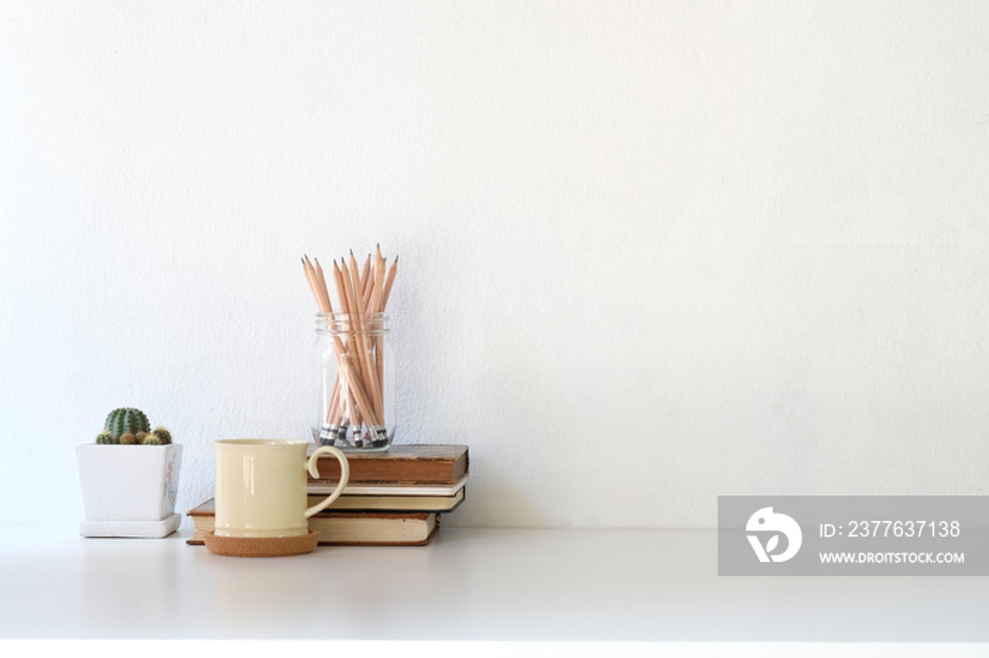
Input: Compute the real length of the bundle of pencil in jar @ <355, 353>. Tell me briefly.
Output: Physically, the bundle of pencil in jar @ <355, 353> is about 0.18 metres in length.
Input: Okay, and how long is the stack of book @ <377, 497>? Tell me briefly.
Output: The longest visible dimension of the stack of book @ <377, 497> is 0.24 metres.
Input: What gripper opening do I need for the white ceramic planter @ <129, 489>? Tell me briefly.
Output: The real-world width of the white ceramic planter @ <129, 489> is close to 0.08 metres.
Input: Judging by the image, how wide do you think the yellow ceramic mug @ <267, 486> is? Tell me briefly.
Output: Edge to edge, the yellow ceramic mug @ <267, 486> spans 0.11 metres.
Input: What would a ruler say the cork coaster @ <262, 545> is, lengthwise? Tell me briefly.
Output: The maximum extent of the cork coaster @ <262, 545> is roughly 0.09 metres.
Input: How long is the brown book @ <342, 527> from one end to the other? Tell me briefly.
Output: A ruler laid along the brown book @ <342, 527> would read about 0.21 metres.
